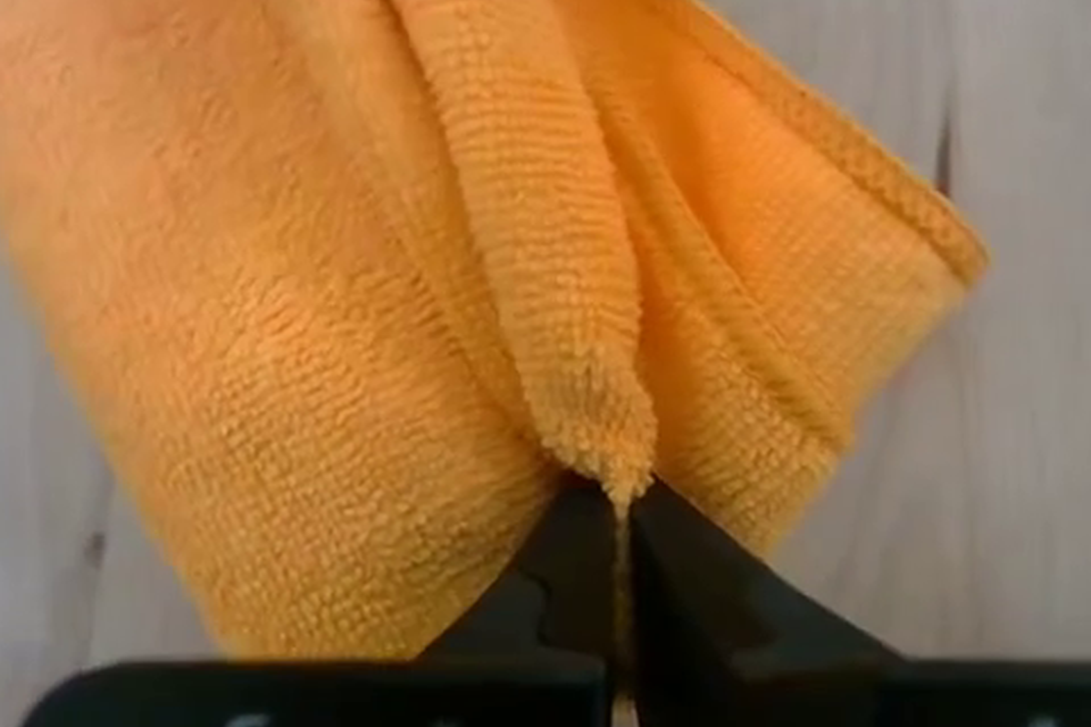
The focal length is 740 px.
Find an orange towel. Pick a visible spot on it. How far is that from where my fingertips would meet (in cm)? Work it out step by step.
Where the fingertips would meet: pixel (628, 512), depth ≈ 10.9 cm
Orange towel: pixel (455, 239), depth ≈ 11.1 cm
Ahead = object depth - fingertip depth = 11.1 - 10.9 = 0.2 cm
Right of the fingertips ≈ -2.6 cm
Down from the fingertips ≈ -4.1 cm
Straight-line distance = √(ahead² + right² + down²) = √(0.2² + (-2.6)² + (-4.1)²) = 4.9 cm
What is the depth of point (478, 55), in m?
0.106
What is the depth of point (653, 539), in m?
0.082
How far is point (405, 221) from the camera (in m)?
0.112
